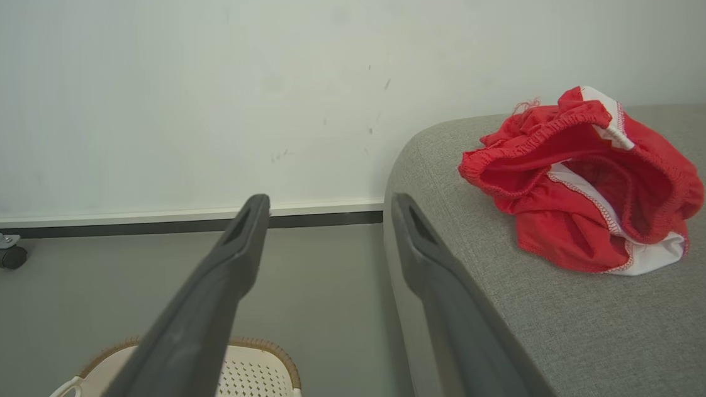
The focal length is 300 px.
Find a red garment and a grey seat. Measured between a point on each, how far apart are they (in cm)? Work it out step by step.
Red garment: at (579, 171), depth ≈ 25.1 cm
Grey seat: at (624, 336), depth ≈ 18.4 cm
Difference in the image plane ≈ 11.3 cm
Depth difference = 25.1 − 18.4 = 6.7 cm
Total distance = √(difference in the image plane² + depth difference²) = √(11.3² + 6.7²) = 13.1 cm
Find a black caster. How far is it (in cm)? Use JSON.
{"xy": [9, 257], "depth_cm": 66.5}
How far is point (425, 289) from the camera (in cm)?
7.7
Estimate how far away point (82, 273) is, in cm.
67.4
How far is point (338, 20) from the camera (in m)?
0.49
